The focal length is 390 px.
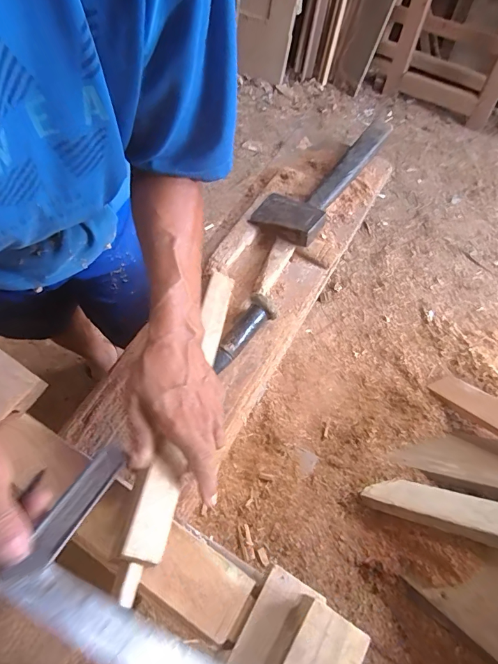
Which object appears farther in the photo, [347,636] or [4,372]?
[4,372]

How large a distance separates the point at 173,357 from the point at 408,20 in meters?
1.911

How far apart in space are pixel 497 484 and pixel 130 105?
1.034m

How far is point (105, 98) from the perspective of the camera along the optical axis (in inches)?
11.25

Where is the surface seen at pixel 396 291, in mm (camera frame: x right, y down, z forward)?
(529, -146, 1415)

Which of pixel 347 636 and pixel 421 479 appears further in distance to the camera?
pixel 421 479

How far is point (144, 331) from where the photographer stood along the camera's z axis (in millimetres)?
578

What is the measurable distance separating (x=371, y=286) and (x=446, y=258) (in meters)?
0.315

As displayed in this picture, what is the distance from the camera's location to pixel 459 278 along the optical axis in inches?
56.47

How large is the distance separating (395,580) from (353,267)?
98.3 cm

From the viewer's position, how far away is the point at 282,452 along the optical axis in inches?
42.78

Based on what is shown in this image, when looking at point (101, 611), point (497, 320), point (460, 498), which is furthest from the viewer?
point (497, 320)

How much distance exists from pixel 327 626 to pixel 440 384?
1.006 meters

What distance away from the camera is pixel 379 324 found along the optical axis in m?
1.359

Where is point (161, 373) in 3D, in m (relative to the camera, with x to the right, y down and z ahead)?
(-0.085, 0.040, 0.381)

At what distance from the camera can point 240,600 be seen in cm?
38.9

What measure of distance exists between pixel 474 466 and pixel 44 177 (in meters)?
1.058

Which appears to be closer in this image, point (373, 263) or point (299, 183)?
point (299, 183)

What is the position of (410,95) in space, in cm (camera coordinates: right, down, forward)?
(71.3, -104.7, 174.2)

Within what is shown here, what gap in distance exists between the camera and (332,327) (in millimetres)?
1354

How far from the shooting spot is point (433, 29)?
67.20 inches

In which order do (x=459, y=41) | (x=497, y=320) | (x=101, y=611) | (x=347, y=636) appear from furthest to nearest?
1. (x=459, y=41)
2. (x=497, y=320)
3. (x=347, y=636)
4. (x=101, y=611)

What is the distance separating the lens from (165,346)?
38.9 cm
